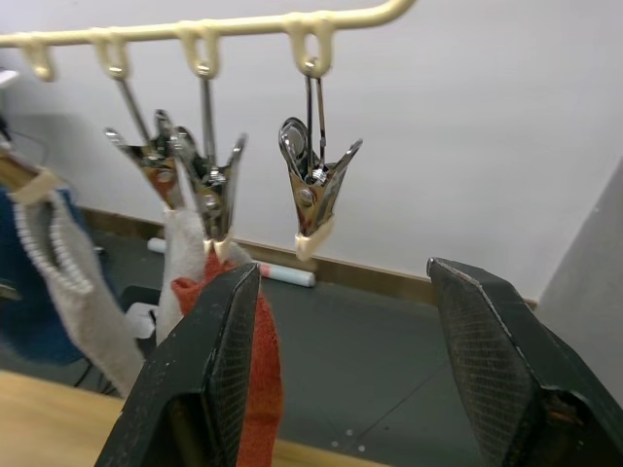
How much deeper does point [97, 308] sit in the image than point [485, 330]? Tell me briefly.
=> Point [97, 308] sits deeper in the scene than point [485, 330], by 156 mm.
how far is point [221, 23] from point [97, 308] in real life
Tell me briefly.
=> Straight-line distance, point [97, 308] to point [221, 23]: 180 mm.
What's the spatial distance between point [531, 352] and point [485, 330]? Tell me briefly.
=> The straight-line distance between point [531, 352] and point [485, 330] is 11 mm.
